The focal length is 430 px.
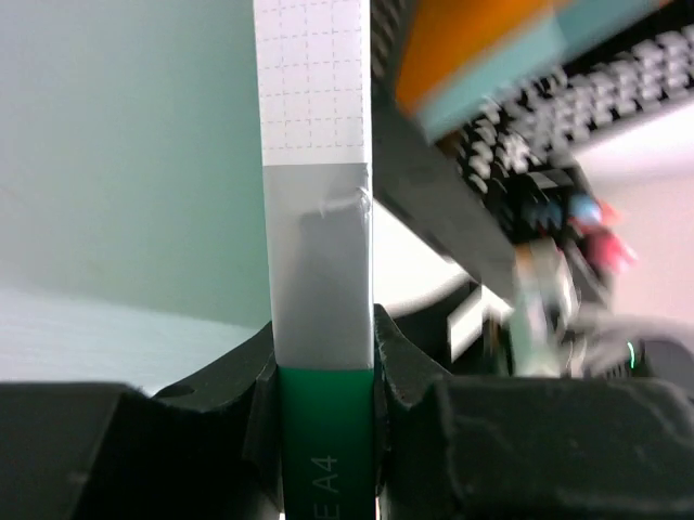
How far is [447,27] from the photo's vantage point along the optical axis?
28.9 centimetres

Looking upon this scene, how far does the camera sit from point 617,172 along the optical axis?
33.24 inches

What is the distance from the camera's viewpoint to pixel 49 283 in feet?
0.62

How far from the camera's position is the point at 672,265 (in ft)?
2.56

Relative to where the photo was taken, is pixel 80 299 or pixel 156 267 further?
pixel 156 267

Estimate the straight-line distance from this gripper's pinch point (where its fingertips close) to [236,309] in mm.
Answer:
132

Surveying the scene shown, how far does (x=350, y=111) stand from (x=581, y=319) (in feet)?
0.69

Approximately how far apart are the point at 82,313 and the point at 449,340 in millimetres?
234

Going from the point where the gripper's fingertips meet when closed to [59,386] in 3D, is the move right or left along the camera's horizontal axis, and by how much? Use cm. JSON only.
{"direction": "left", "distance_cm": 1.8}

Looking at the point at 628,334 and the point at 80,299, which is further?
the point at 628,334

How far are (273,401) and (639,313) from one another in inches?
35.75

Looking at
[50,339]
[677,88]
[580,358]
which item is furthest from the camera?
[677,88]

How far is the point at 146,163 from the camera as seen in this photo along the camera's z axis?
227 millimetres

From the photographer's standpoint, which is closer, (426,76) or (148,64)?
(148,64)

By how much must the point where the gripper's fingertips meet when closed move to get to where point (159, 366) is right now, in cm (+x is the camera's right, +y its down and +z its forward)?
(-9.7, 3.8, 7.9)

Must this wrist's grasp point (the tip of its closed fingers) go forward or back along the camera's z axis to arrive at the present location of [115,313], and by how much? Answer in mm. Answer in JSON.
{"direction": "forward", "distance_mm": 64}

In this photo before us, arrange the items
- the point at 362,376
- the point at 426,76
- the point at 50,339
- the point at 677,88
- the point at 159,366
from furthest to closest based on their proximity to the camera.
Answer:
1. the point at 677,88
2. the point at 426,76
3. the point at 159,366
4. the point at 50,339
5. the point at 362,376

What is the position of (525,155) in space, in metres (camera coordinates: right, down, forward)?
(0.191, -0.120, 0.458)

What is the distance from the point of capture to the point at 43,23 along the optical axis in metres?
0.19

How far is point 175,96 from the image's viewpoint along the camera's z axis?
0.24 metres

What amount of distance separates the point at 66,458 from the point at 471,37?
1.043 ft

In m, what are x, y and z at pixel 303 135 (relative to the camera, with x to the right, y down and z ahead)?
(-0.009, -0.026, 0.083)

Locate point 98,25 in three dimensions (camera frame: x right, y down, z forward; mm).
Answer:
(-127, -121, 211)

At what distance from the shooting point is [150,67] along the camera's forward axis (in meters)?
0.23

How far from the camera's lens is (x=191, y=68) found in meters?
0.25

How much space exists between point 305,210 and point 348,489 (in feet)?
0.21

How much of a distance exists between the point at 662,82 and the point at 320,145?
45.5cm
